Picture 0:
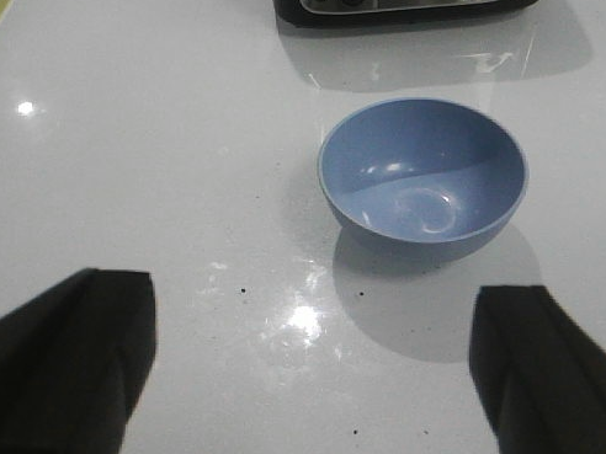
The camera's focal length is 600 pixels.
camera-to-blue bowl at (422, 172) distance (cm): 44.8
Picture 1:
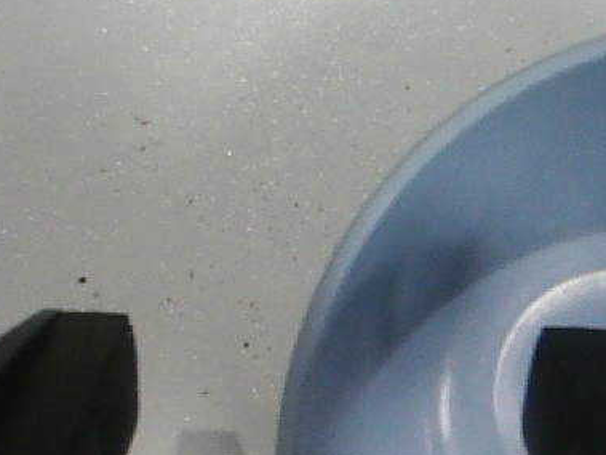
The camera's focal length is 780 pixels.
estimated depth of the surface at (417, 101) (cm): 17.6
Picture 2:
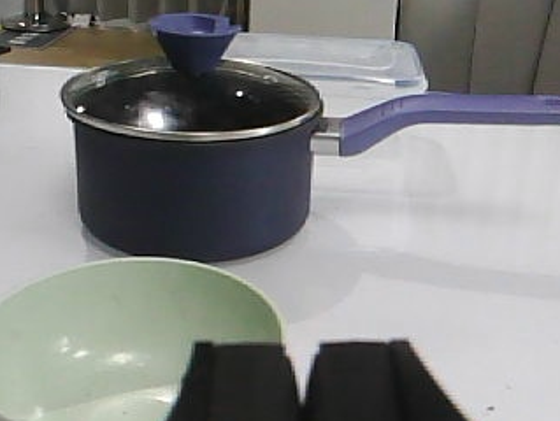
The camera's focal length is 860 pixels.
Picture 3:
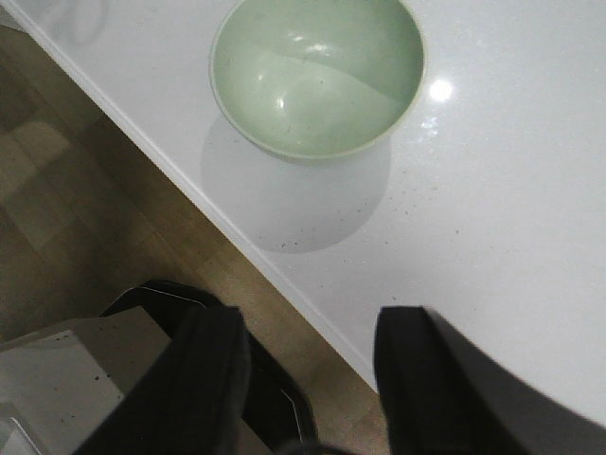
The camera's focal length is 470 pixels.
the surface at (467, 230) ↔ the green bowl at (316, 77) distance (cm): 14.9
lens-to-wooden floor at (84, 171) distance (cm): 130.3
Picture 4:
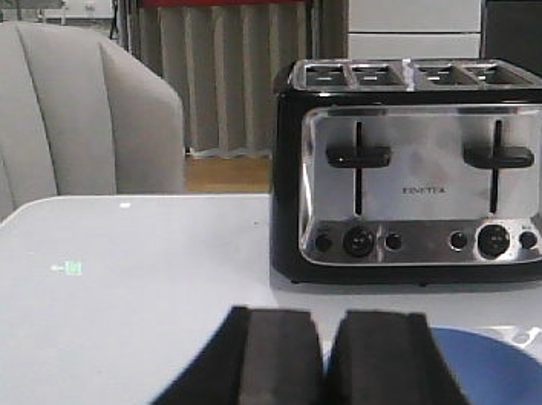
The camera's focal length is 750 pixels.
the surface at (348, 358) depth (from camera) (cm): 10.0
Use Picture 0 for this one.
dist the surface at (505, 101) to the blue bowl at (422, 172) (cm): 11.9
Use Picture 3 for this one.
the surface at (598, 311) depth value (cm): 29.4
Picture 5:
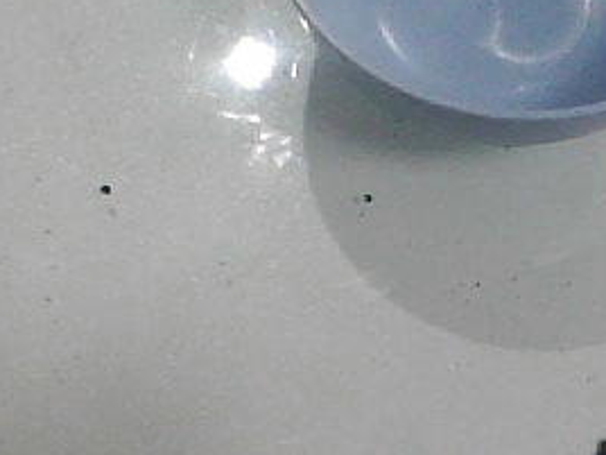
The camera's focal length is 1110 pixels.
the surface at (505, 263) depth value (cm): 31.4
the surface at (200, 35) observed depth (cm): 34.8
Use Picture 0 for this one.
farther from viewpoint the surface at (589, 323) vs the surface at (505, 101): surface at (505, 101)
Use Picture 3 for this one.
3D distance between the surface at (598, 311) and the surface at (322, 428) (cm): 83.5
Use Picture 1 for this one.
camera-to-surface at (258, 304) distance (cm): 18.0
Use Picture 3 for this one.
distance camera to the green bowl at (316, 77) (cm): 33.5
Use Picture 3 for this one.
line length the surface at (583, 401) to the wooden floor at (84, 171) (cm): 130.0
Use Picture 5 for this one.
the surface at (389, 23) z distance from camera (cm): 34.2
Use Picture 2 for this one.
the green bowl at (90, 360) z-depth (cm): 44.9
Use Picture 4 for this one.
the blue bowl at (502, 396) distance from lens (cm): 43.3
